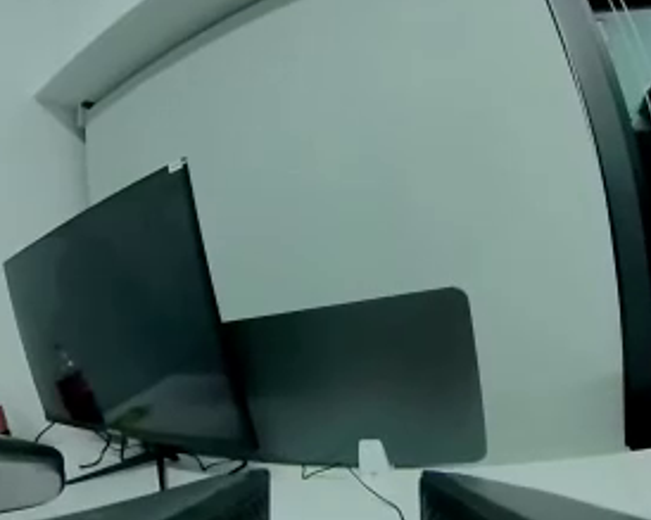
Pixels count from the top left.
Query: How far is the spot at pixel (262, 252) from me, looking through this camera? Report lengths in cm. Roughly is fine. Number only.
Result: 77
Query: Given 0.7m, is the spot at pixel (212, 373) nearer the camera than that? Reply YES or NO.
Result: YES
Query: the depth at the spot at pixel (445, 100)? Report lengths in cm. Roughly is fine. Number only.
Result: 62
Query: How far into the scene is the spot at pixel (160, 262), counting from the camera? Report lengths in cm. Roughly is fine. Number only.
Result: 43
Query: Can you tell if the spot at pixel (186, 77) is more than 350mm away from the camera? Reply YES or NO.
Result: YES
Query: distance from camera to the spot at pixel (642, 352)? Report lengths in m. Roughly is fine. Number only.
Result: 0.54
